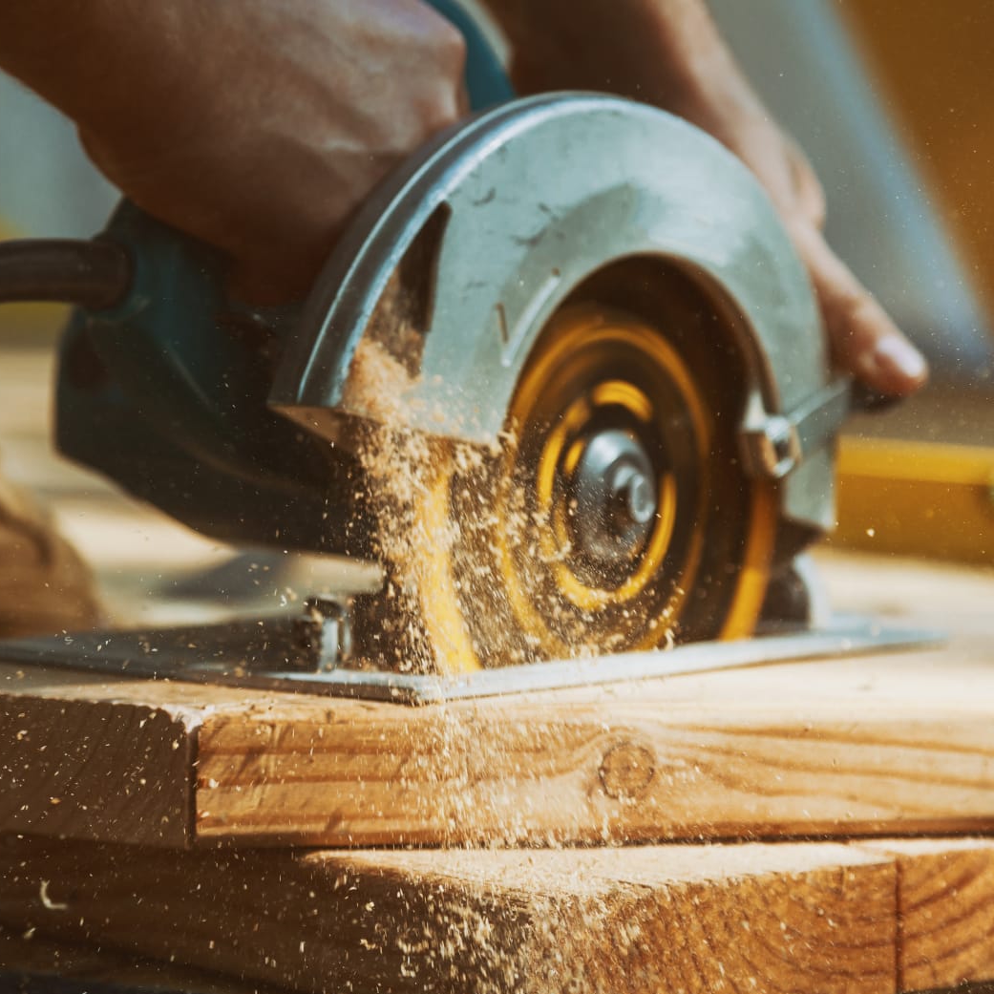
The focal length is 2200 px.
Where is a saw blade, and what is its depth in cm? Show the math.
Location: (598, 505)
Edges: (453, 671), (719, 360)
Size in the image = √((719 − 453)² + (671 − 360)²) = 409 px
True size ≈ 11.5 cm
Distance from the camera = focal length × true size ÷ size in the image = 2200 × 11.5 ÷ 409 = 61.9 cm
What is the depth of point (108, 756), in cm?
52.3
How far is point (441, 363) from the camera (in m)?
0.565
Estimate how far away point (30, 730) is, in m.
0.538
